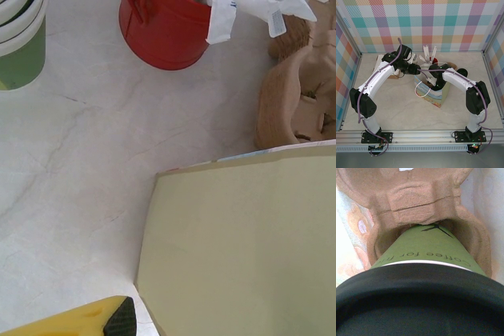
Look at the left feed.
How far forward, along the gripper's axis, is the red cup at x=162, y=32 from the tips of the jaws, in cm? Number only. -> 21.2
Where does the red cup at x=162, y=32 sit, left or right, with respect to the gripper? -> left
